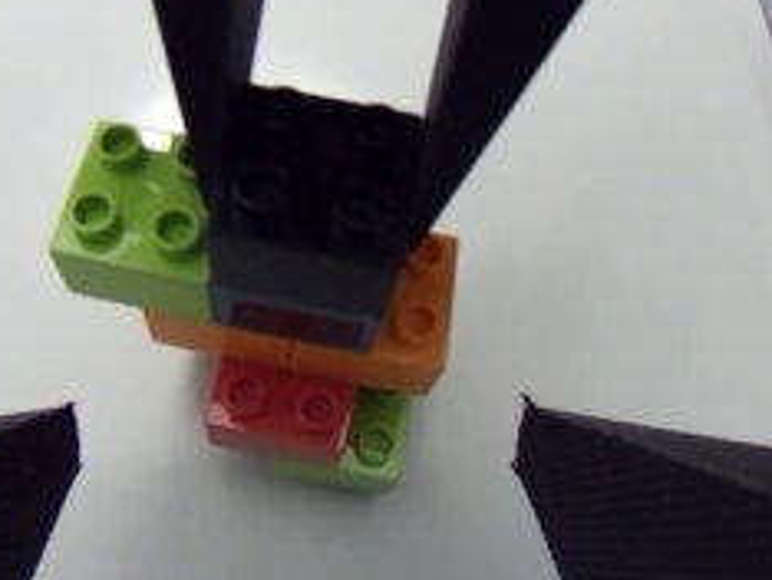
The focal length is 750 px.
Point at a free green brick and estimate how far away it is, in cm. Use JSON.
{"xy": [133, 225], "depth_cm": 13.8}
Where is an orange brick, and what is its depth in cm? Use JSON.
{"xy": [404, 364], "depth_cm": 14.8}
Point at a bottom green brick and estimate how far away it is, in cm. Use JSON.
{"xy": [367, 472], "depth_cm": 17.5}
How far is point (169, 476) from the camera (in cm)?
20.2
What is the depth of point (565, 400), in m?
0.216
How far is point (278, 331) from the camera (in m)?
0.146
